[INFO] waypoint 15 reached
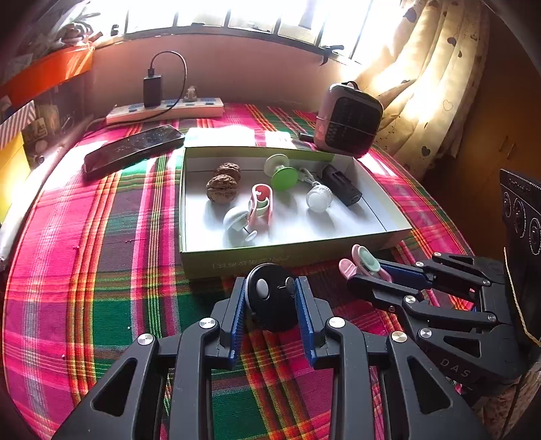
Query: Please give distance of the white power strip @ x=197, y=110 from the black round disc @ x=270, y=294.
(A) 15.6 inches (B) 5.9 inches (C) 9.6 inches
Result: A
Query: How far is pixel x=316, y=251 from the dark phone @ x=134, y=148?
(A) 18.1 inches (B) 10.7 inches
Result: B
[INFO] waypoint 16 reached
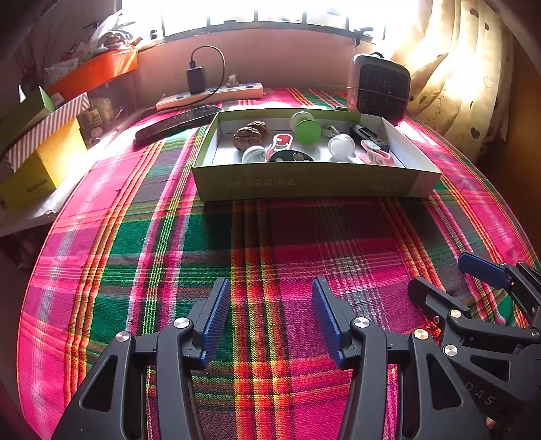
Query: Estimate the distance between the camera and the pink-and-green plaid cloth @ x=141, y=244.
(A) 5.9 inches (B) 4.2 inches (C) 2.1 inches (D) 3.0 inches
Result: A
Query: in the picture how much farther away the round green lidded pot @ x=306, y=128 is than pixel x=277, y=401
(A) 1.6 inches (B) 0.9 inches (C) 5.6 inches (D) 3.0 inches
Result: C
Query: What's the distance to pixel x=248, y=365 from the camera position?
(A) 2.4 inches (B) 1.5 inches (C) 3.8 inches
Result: C
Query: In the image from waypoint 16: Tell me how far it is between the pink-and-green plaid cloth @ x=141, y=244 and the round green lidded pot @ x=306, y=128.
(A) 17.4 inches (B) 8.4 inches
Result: B
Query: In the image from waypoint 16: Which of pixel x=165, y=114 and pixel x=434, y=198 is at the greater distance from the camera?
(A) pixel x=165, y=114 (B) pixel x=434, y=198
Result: A
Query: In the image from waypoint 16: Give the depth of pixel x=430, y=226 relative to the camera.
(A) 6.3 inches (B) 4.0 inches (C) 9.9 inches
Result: A
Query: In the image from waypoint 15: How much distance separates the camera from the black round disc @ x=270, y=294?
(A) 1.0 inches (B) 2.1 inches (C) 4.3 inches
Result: C
